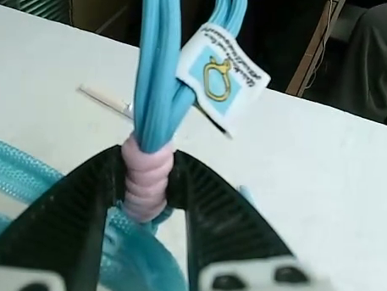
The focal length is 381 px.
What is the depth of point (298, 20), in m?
0.993
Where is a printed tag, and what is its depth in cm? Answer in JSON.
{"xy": [223, 74], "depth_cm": 13.8}
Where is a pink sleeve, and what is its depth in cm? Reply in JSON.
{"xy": [145, 184], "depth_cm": 13.0}
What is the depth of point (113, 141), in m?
0.375
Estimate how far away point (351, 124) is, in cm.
43.6
